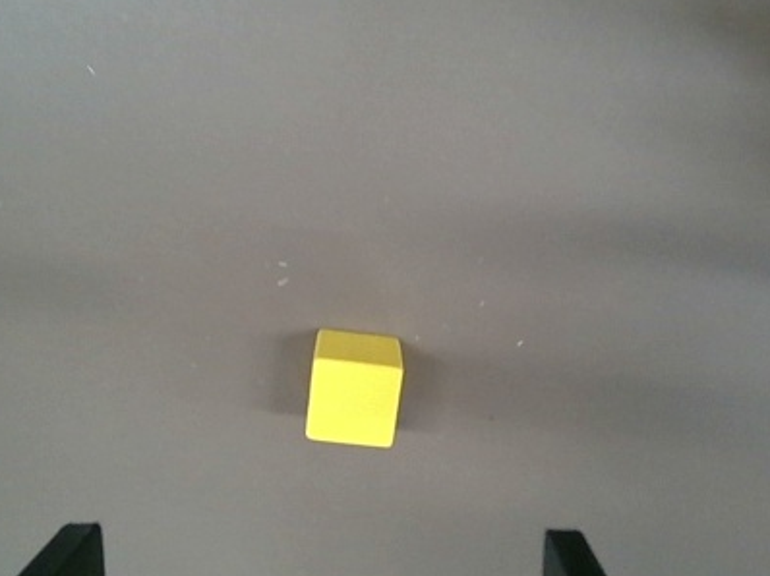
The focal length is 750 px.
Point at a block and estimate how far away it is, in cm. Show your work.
Location: (351, 389)
Edges: (348, 443), (362, 334)
Size in pixels = sqrt((362 - 348)^2 + (443 - 334)^2) = 110 px
True size ≈ 6.4 cm
Depth = focal length * true size / size in pixels = 750 * 6.4 / 110 = 43.6 cm
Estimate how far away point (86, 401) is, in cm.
46.3
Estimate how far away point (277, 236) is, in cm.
43.6
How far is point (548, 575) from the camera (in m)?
0.140
